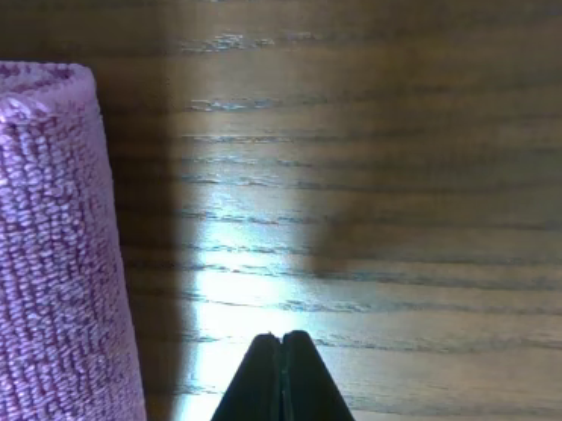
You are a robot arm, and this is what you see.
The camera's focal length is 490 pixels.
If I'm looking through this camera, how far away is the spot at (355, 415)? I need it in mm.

122 mm

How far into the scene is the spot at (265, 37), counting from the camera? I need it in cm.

9.3 cm

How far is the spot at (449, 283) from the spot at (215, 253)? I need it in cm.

5.1 cm

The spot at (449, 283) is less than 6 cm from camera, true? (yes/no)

no

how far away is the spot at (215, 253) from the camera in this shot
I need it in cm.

11.1 cm

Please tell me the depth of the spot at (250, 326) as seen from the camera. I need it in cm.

11.7 cm

